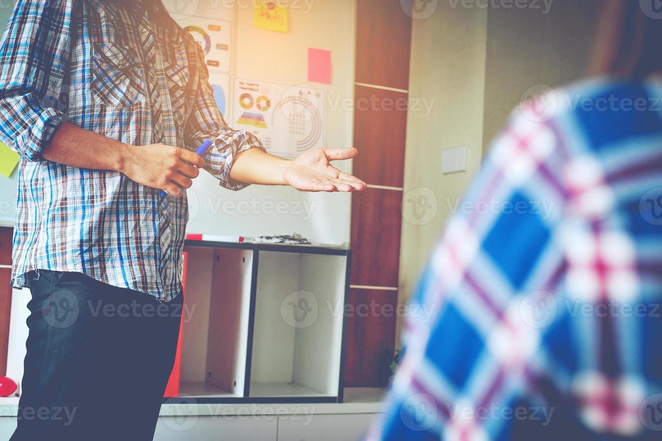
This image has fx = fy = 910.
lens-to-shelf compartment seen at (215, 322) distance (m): 2.30
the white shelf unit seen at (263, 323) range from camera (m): 2.43
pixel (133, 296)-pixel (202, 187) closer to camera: pixel (133, 296)
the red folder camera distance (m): 2.10
